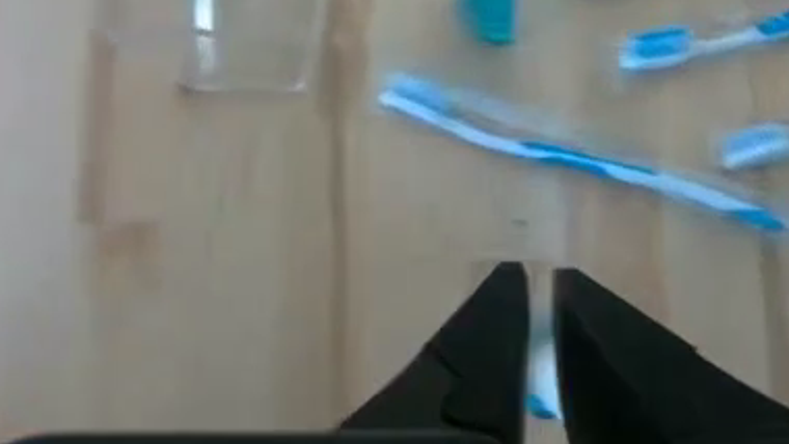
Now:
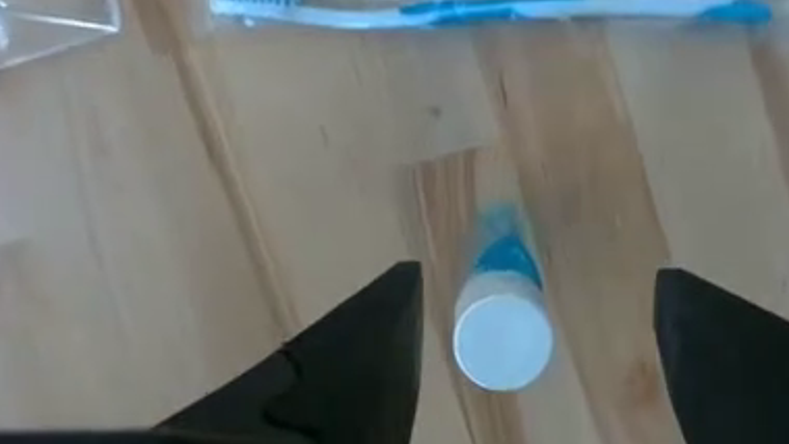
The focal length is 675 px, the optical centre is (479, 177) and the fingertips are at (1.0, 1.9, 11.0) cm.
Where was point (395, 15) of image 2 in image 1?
[517, 146]
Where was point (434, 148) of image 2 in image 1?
[510, 249]
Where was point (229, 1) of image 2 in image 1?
[400, 98]
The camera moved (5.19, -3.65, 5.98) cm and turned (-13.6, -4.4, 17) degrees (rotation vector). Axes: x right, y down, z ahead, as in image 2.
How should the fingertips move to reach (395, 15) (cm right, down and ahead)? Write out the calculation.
Same point in image 1: (517, 146)
Lens distortion: small
Corrected for the turn = (517, 146) rotated by (13.6, 4.4, -17) degrees = (536, -36)
Shift in x = 536 - 395 = 141 px
Pixels from centre = 536 - 479 = 57 px
Depth = (focal length · move right - pixels from centre · move ahead) / shift = (675 · 5.19 - 57 · 5.98) / 141 = (3503.25 - 340.86) / 141 = 3162.39 / 141 = 22.4 cm
Right of the camera = (x - centre x) · depth / focal length = (395 - 479) · 22.4 / 675 = -2.8 cm
Down from the camera = (y - centre y) · depth / focal length = (15 - 177) · 22.4 / 675 = -5.4 cm
From the fingertips = (right, down, depth) - fingertips = (-2.8, -5.4, 22.4) - (1.0, 1.9, 11.0) = (-3.8, -7.3, 11.4) cm
Would closing now pinch that exact spot? no
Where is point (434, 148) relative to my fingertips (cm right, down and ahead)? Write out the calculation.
Same point in image 1: (510, 249)
Lens distortion: small
Corrected for the turn = (510, 249) rotated by (13.6, 4.4, -17) degrees = (558, 70)
Shift in x = 558 - 434 = 124 px
Pixels from centre = 558 - 479 = 79 px
Depth = (focal length · move right - pixels from centre · move ahead) / shift = (675 · 5.19 - 79 · 5.98) / 124 = (3503.25 - 472.42) / 124 = 3030.83 / 124 = 24.4 cm
Right of the camera = (x - centre x) · depth / focal length = (434 - 479) · 24.4 / 675 = -1.6 cm
Down from the camera = (y - centre y) · depth / focal length = (148 - 177) · 24.4 / 675 = -1.0 cm
From the fingertips = (right, down, depth) - fingertips = (-1.6, -1.0, 24.4) - (1.0, 1.9, 11.0) = (-2.6, -2.9, 13.4) cm
Would closing now pinch that exact spot? no
